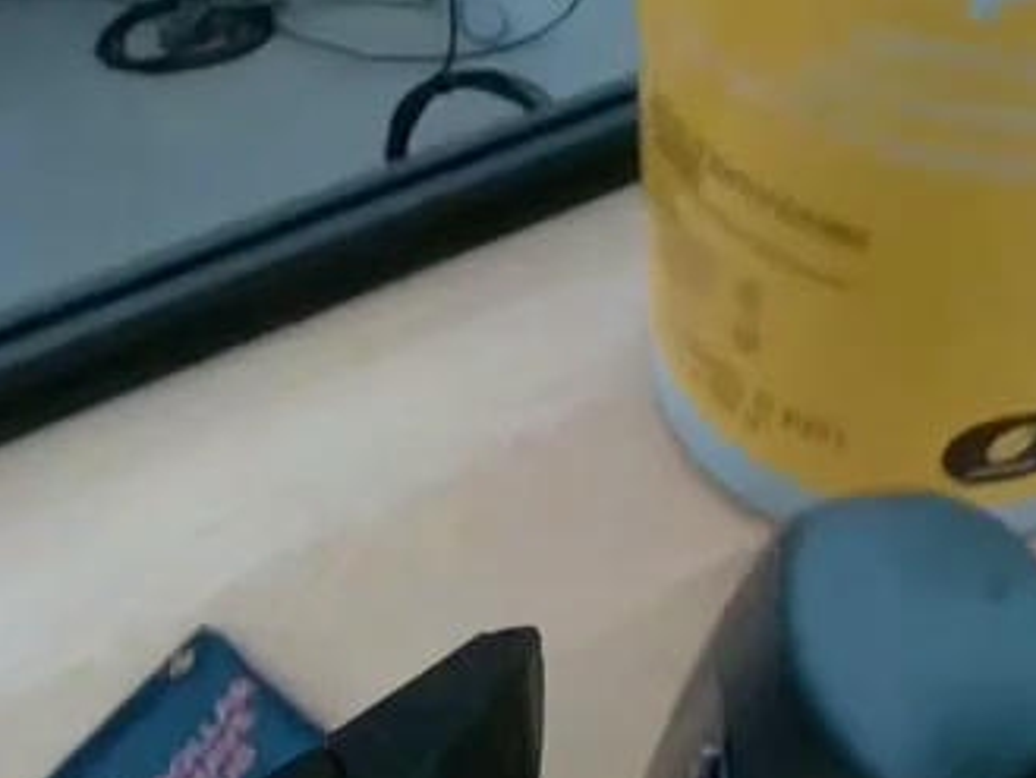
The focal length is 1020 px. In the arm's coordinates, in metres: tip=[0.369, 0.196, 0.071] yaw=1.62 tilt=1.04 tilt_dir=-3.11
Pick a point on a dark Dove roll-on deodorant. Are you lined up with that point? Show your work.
Dark Dove roll-on deodorant: at (870, 722)
Where the gripper would land, going straight down: (751, 649)
Gap right in the picture: about 0.005 m
Gap up in the picture: about -0.020 m
Picture right, in the arm's axes = (cos(yaw), sin(yaw)) = (cos(1.62), sin(1.62)) = (-0.049, 0.999)
Picture up, in the arm's axes = (-sin(yaw), cos(yaw)) = (-0.999, -0.049)
Move = gap right * picture right + gap up * picture up = 0.005 * (-0.049, 0.999) + (-0.020) * (-0.999, -0.049) = (0.020, 0.006) m
New position = tip + move = (0.369, 0.196) + (0.020, 0.006) = (0.389, 0.202) m
Length of the move = sqrt(0.020^2 + 0.006^2) = 0.021 m
Lined up (within 0.02 m)? 0.021 >= 0.02, so no
